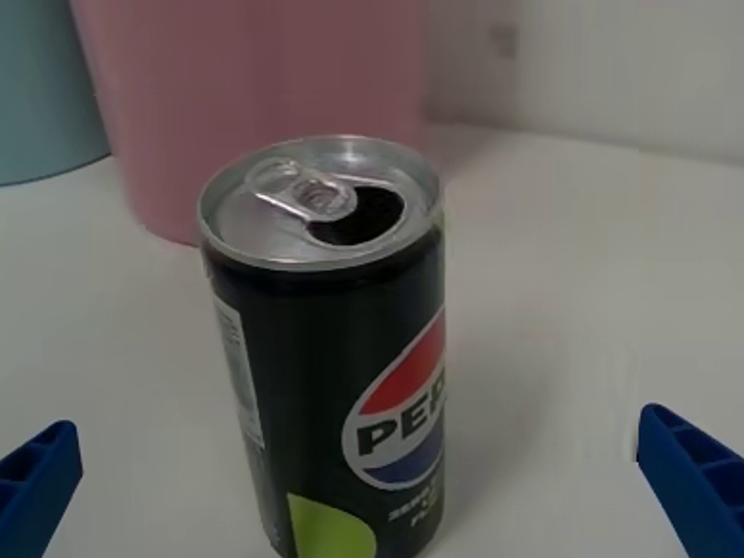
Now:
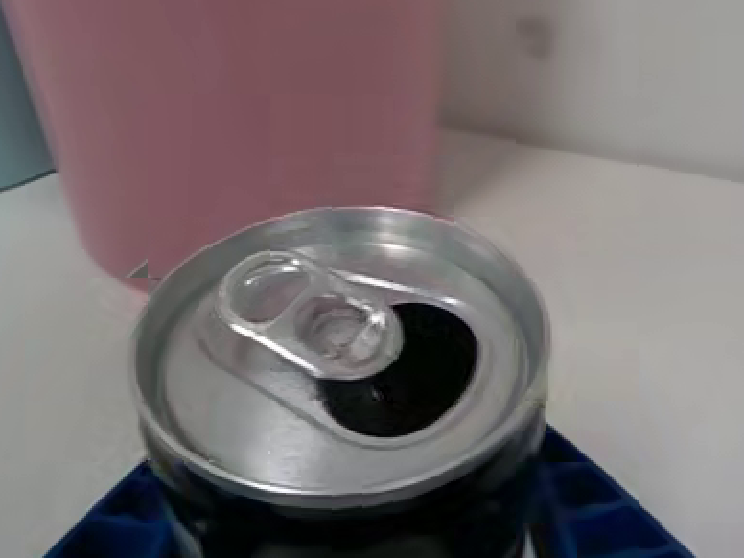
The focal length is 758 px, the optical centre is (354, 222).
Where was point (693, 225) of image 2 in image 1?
[630, 188]
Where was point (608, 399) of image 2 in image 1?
[550, 311]
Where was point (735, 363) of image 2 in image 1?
[651, 285]
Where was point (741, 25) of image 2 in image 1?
[666, 27]
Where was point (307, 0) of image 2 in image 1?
[315, 7]
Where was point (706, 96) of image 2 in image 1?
[643, 86]
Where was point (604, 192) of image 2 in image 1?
[561, 166]
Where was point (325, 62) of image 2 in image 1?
[329, 54]
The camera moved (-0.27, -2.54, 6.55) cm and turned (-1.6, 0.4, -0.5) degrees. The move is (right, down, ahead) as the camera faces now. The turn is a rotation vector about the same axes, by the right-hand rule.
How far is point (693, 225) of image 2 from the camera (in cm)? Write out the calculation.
In image 1: (630, 188)
Lens distortion: small
With the camera's turn undone = (630, 188) rotated by (1.6, -0.4, 0.5) degrees = (625, 169)
Shift in x = 625 − 693 = -68 px
Pixels from centre = 625 − 354 = 271 px
Depth = (focal length × move right − pixels from centre × move ahead) / shift = (758 × (-0.27) − 271 × 6.55) / (-68) = (-204.66 − 1775.05) / (-68) = -1979.71 / (-68) = 29.1 cm
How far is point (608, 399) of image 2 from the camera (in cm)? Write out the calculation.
In image 1: (550, 311)
Lens distortion: small
With the camera's turn undone = (550, 311) rotated by (1.6, -0.4, 0.5) degrees = (543, 291)
Shift in y = 291 − 399 = -108 px
Pixels from centre = 291 − 222 = 69 px
Depth = (focal length × move down − pixels from centre × move ahead) / shift = (758 × (-2.54) − 69 × 6.55) / (-108) = (-1925.32 − 451.95) / (-108) = -2377.27 / (-108) = 22.0 cm
